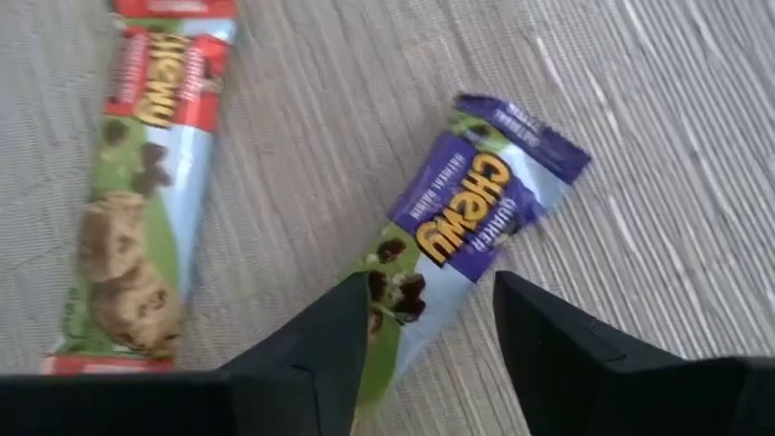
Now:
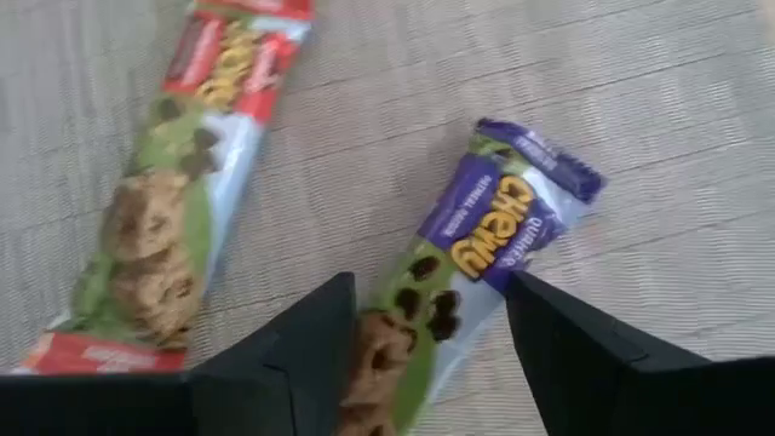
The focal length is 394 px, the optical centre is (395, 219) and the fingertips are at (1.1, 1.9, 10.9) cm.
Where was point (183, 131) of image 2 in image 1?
[130, 152]
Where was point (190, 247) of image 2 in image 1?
[156, 261]
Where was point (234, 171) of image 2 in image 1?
[187, 182]
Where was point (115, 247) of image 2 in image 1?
[90, 271]
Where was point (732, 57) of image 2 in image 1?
out of view
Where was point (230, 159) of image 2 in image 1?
[181, 171]
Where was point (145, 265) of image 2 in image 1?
[119, 284]
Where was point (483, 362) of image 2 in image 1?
[448, 344]
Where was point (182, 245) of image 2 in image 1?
[148, 260]
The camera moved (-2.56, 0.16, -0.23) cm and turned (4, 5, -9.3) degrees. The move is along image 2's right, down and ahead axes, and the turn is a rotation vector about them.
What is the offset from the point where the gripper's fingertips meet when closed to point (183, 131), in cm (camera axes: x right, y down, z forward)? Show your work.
In image 1: (130, 152)
Lens distortion: small
With the camera's turn undone = (130, 152) rotated by (-4, -5, 9.3) degrees = (94, 130)
Disparity in x = 94 - 183 = -89 px
Pixels from centre = 94 - 395 = -301 px
Depth = (focal length * move right - pixels from centre * move ahead) / disparity = (394 * (-2.56) - (-301) * (-0.23)) / (-89) = (-1008.64 - 69.23) / (-89) = -1077.87 / (-89) = 12.1 cm
Right of the camera = (x - centre x) * depth / focal length = (183 - 395) * 12.1 / 394 = -6.5 cm
Down from the camera = (y - centre y) * depth / focal length = (131 - 219) * 12.1 / 394 = -2.7 cm
From the fingertips = (right, down, depth) - fingertips = (-6.5, -2.7, 12.1) - (1.1, 1.9, 10.9) = (-7.6, -4.6, 1.2) cm
Between the fingers? no
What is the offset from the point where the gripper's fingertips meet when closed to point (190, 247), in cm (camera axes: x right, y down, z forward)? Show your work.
In image 1: (156, 261)
Lens distortion: small
With the camera's turn undone = (156, 261) rotated by (-4, -5, 9.3) degrees = (98, 247)
Disparity in x = 98 - 190 = -92 px
Pixels from centre = 98 - 395 = -297 px
Depth = (focal length * move right - pixels from centre * move ahead) / disparity = (394 * (-2.56) - (-297) * (-0.23)) / (-92) = (-1008.64 - 68.31) / (-92) = -1076.95 / (-92) = 11.7 cm
Right of the camera = (x - centre x) * depth / focal length = (190 - 395) * 11.7 / 394 = -6.1 cm
Down from the camera = (y - centre y) * depth / focal length = (247 - 219) * 11.7 / 394 = 0.8 cm
From the fingertips = (right, down, depth) - fingertips = (-6.1, 0.8, 11.7) - (1.1, 1.9, 10.9) = (-7.2, -1.1, 0.8) cm
Between the fingers? no
